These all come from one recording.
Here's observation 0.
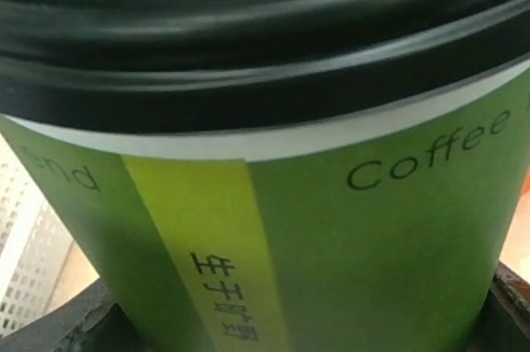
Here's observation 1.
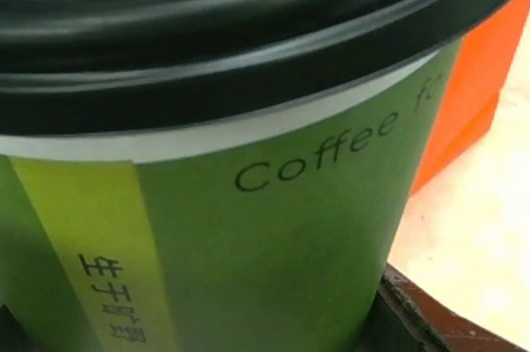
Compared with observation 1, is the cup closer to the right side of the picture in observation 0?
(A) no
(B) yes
B
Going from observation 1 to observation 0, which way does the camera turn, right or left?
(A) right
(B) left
B
